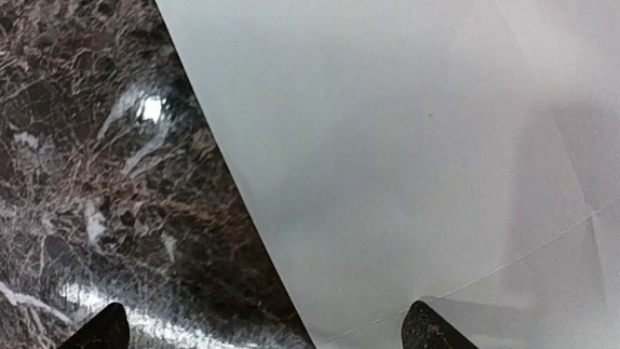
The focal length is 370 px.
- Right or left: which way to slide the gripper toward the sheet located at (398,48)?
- right
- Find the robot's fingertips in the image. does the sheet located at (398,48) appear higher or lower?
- higher
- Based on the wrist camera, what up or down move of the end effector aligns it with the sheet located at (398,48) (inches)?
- up 2.7 in
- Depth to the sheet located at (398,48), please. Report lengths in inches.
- 3.8 in
